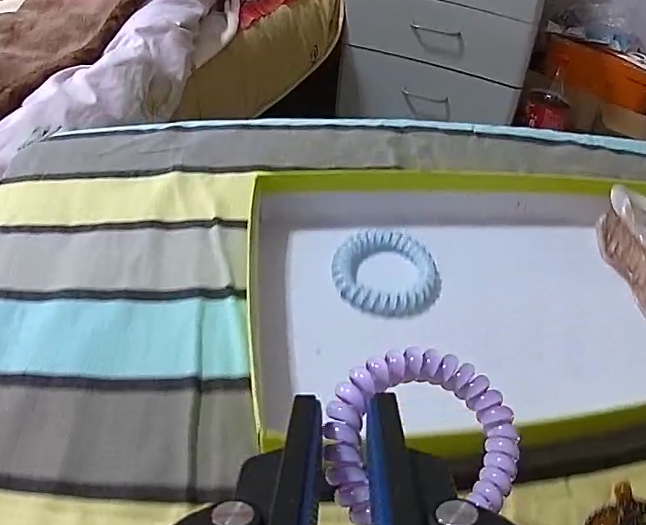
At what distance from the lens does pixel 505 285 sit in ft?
0.90

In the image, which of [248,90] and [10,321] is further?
[248,90]

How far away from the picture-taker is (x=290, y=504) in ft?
0.26

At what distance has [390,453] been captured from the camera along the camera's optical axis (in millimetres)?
96

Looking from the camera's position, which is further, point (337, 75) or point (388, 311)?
point (337, 75)

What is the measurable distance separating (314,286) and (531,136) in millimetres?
237

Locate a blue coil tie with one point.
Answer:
(386, 275)

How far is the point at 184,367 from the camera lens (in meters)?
0.23

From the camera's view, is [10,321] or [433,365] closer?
[433,365]

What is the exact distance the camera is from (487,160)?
1.180ft

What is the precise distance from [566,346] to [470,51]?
86.3 centimetres

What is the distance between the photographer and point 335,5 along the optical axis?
99.1 cm

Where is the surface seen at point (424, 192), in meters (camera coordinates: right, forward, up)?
(0.056, 0.293, 0.039)

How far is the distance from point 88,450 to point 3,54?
618 mm

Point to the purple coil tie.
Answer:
(437,379)

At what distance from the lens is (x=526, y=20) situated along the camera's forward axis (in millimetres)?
871

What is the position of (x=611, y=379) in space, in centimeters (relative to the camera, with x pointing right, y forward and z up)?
(14.2, 23.3, -5.8)

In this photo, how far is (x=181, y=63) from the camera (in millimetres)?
625

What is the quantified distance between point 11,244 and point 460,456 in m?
0.26
